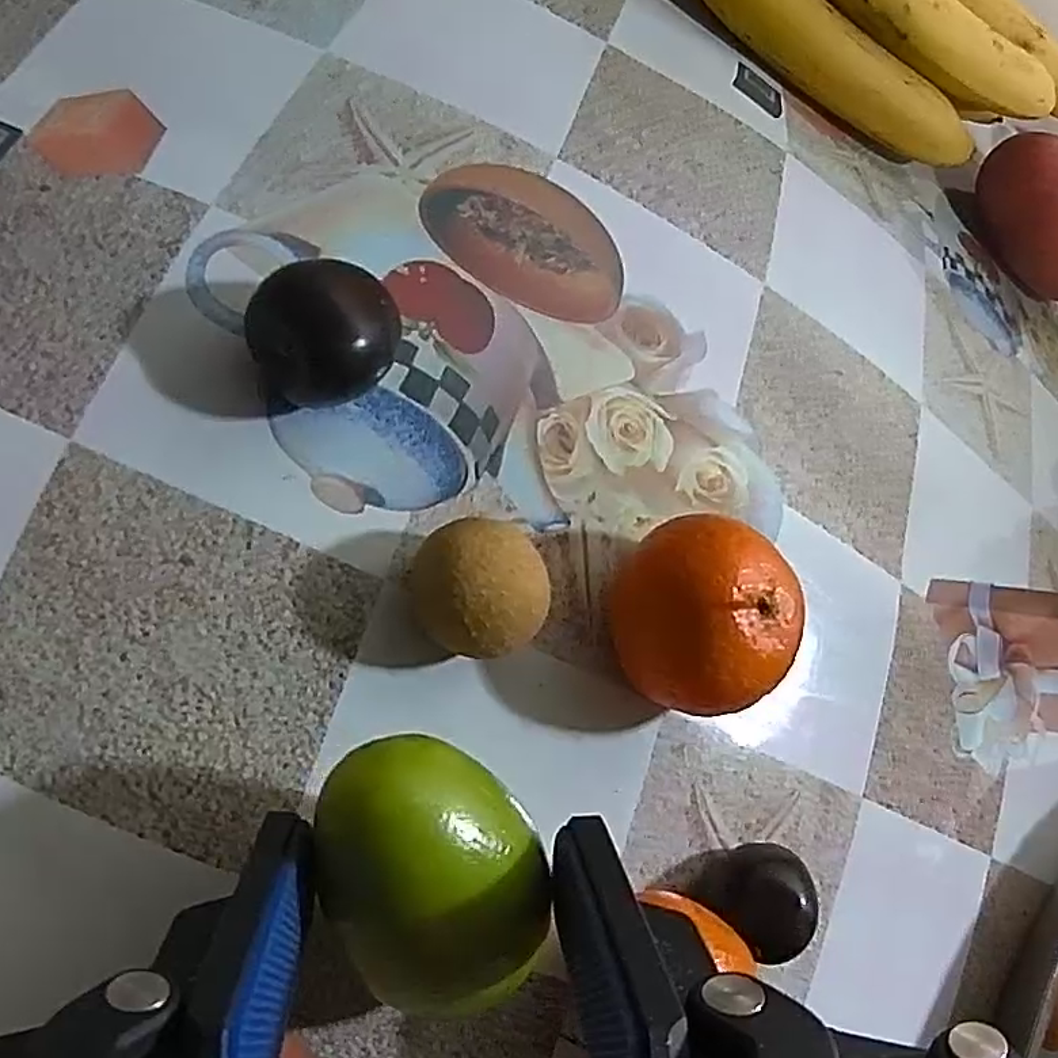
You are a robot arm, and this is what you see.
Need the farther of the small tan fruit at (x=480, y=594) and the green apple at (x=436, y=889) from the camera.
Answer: the small tan fruit
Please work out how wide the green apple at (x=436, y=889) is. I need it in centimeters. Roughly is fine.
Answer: about 3cm
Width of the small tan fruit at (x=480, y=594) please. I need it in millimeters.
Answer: about 25mm
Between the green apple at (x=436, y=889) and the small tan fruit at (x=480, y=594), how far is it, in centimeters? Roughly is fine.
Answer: about 5cm
